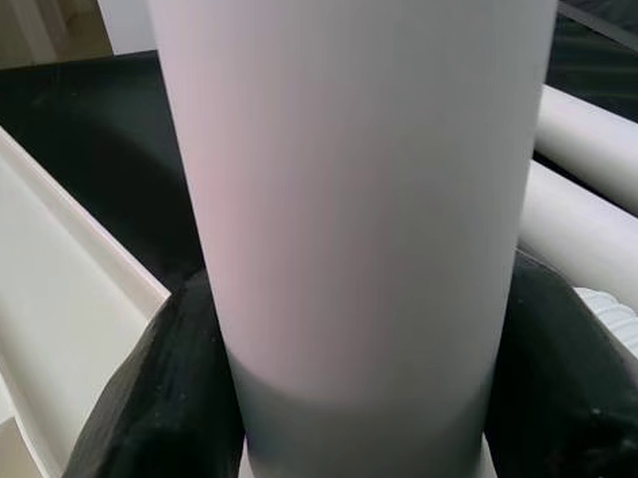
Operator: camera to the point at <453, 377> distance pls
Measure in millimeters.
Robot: 61 millimeters
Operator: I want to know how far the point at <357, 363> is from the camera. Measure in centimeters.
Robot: 5.7 centimeters
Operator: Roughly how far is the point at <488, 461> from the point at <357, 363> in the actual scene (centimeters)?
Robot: 3.3 centimeters
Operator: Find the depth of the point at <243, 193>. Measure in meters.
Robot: 0.054 meters
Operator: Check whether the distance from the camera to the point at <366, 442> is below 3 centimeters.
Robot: No
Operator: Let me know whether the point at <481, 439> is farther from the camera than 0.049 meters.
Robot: Yes
